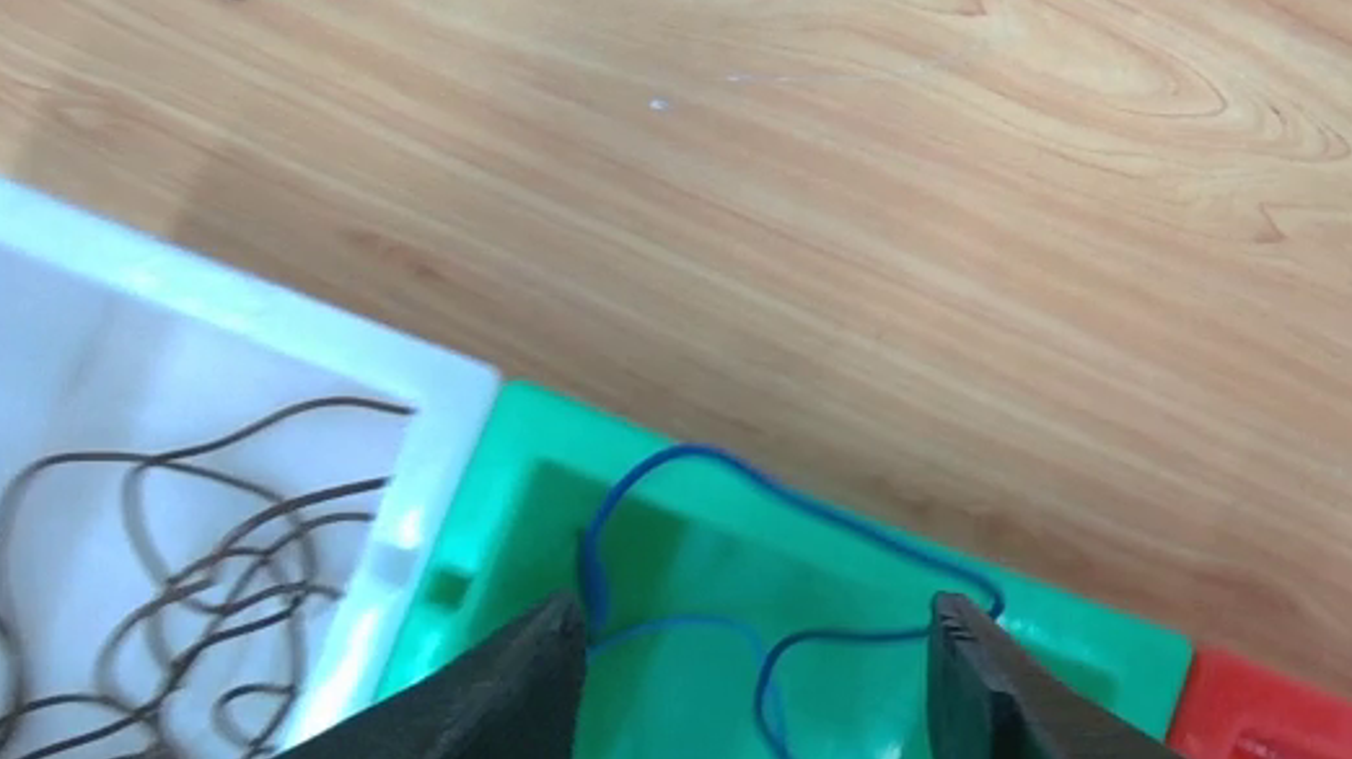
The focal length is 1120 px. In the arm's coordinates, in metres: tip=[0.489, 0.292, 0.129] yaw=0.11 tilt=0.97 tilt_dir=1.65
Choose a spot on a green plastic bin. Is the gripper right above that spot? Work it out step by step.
Green plastic bin: at (648, 757)
Where the gripper would land: (761, 605)
Error right in the picture ≈ -0.025 m
Error up in the picture ≈ -0.034 m
Picture right, in the arm's axes = (cos(yaw), sin(yaw)) = (cos(0.11), sin(0.11)) = (0.994, 0.110)
Picture up, in the arm's axes = (-sin(yaw), cos(yaw)) = (-0.110, 0.994)
Move = error right · picture right + error up · picture up = -0.025 · (0.994, 0.110) + (-0.034) · (-0.110, 0.994) = (-0.021, -0.037) m
Goal = tip + move = (0.489, 0.292) + (-0.021, -0.037) = (0.468, 0.255) m
Distance to move = √((-0.021)² + (-0.037)²) = 0.043 m
Lined up (within 0.02 m)? 0.043 ≥ 0.02, so no
